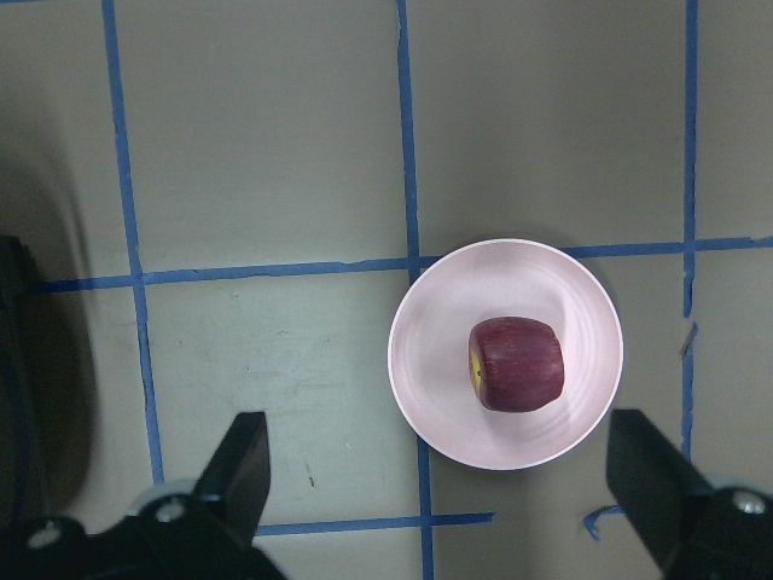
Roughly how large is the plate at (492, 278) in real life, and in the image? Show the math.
True size ~ 19.6 cm
Edges: (388, 354), (622, 354)
Apparent size = 622 - 388 = 234 px
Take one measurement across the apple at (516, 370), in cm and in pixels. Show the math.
True size ~ 7.2 cm
Edges: (516, 317), (516, 411)
Apparent size = 411 - 317 = 94 px
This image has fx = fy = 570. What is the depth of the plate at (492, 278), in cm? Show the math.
Depth = focal length * true size / apparent size = 570 * 19.6 / 234 = 47.7 cm
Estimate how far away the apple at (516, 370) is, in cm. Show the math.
Depth = focal length * true size / apparent size = 570 * 7.2 / 94 = 43.7 cm
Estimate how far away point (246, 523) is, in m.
0.124
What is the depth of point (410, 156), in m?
0.476
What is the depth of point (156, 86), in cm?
46.5
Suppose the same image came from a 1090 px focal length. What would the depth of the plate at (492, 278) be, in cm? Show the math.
Depth = focal length * true size / apparent size = 1090 * 19.6 / 234 = 91.3 cm
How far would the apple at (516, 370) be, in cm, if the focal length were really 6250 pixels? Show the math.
Depth = focal length * true size / apparent size = 6250 * 7.2 / 94 = 478.7 cm
